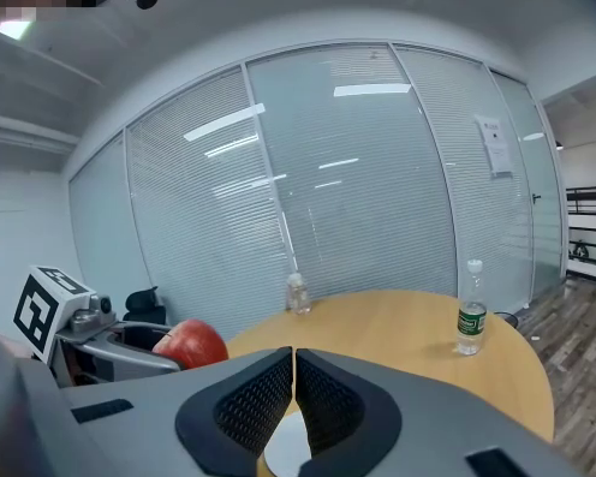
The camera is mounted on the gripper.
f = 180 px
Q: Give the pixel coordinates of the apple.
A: <192, 344>
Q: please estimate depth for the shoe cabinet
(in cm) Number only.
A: not visible
